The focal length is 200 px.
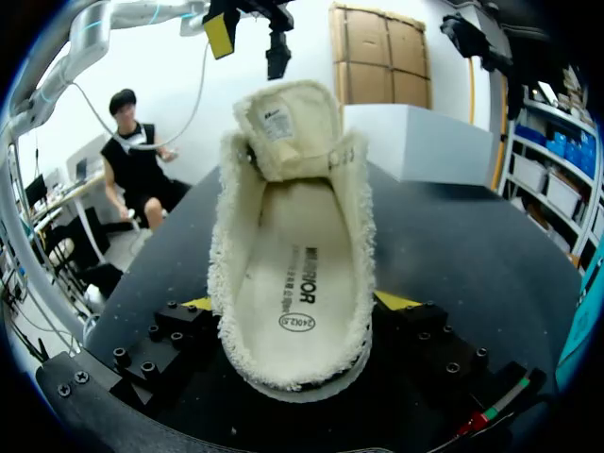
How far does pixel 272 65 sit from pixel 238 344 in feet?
0.82

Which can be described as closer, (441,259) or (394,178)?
(441,259)

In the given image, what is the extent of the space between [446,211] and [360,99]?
4.173 feet

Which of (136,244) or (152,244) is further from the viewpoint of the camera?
(136,244)

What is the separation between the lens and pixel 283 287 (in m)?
0.11

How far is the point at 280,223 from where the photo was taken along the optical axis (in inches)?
5.84

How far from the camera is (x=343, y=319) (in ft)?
0.29

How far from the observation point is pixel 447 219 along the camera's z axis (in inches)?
8.38

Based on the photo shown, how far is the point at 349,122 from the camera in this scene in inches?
21.08

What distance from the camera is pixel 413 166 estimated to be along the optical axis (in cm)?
31.3

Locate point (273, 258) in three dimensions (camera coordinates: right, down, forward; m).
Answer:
(-0.019, 0.022, 0.125)

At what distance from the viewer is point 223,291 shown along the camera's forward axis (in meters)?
0.08

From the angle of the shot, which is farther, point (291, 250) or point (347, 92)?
point (347, 92)

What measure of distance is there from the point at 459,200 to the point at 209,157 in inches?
63.80

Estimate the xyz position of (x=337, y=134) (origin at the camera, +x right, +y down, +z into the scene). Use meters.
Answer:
(0.029, -0.074, 0.154)

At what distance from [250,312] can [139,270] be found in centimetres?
15.2

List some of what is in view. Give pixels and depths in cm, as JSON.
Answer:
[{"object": "insole", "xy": [289, 282], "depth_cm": 11.1}]

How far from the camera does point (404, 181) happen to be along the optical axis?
328mm
